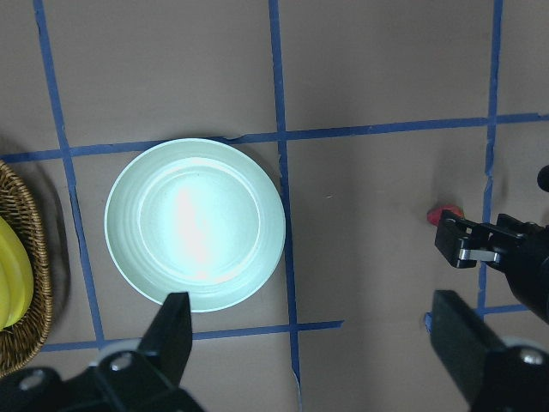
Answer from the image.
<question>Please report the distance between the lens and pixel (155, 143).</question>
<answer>approximately 44.1 centimeters</answer>
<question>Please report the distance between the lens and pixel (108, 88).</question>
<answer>approximately 42.6 centimeters</answer>
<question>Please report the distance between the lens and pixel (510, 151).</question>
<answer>approximately 46.3 centimeters</answer>
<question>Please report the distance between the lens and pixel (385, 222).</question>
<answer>approximately 47.5 centimeters</answer>
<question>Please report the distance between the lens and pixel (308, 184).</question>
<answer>approximately 46.0 centimeters</answer>
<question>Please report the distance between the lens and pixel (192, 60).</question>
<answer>approximately 42.3 centimeters</answer>
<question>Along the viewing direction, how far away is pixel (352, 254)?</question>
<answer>approximately 48.2 centimeters</answer>
